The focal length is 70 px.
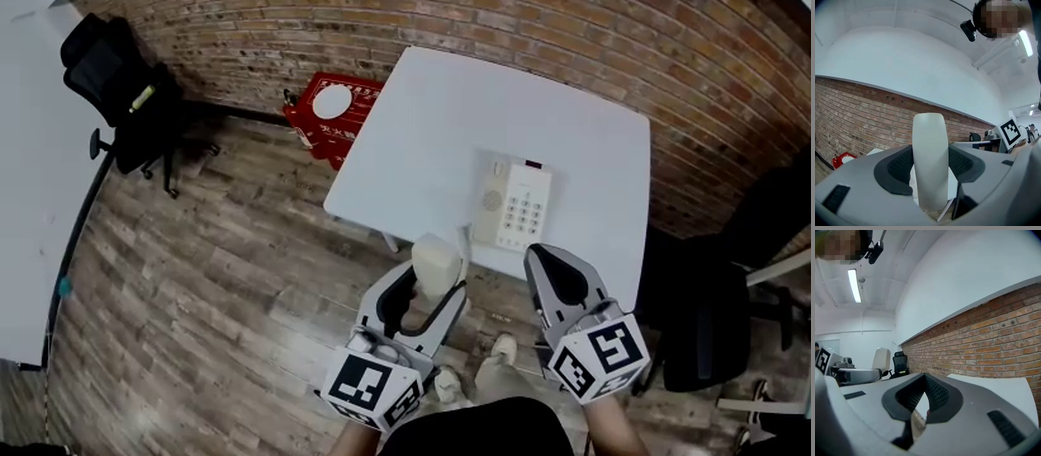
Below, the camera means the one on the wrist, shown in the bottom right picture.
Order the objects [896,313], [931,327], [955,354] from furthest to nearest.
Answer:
1. [896,313]
2. [931,327]
3. [955,354]

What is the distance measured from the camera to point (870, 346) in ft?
6.956

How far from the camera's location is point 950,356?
2.708 feet

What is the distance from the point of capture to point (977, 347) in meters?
0.557

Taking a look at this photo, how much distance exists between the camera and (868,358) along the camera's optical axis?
2.000 m

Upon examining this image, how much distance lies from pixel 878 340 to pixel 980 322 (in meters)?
3.102

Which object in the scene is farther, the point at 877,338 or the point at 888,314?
the point at 888,314

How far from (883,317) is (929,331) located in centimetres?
267.6

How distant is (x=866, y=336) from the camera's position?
2.089 metres

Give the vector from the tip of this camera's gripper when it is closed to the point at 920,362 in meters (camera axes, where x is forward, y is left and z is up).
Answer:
(1.359, 0.155, -0.382)

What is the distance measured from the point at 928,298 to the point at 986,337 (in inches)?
34.03

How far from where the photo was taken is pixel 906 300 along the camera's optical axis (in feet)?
5.286

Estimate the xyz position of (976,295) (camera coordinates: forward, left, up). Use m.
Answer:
(0.390, -0.388, 0.377)

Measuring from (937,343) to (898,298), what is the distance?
245.0cm

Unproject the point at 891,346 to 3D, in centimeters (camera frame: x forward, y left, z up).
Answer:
(258.4, 154.6, -16.1)

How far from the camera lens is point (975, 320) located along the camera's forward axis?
1.809 ft

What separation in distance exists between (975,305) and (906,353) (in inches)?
87.28

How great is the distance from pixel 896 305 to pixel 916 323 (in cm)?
219.3

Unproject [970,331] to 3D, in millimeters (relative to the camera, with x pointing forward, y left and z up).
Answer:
(605, -430, 112)

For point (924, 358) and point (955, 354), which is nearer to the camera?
point (955, 354)

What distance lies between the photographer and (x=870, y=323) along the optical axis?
87.87 inches

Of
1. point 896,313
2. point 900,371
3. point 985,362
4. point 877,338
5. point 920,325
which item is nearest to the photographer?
point 985,362

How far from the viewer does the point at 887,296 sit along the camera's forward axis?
6.315ft

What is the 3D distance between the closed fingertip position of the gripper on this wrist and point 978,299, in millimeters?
626

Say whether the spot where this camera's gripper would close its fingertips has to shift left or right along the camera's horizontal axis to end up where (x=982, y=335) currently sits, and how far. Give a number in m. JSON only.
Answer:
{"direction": "right", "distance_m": 0.512}

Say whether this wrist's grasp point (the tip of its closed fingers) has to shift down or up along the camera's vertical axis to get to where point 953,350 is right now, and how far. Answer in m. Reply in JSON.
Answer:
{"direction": "down", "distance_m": 0.044}

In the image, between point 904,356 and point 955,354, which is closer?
point 955,354
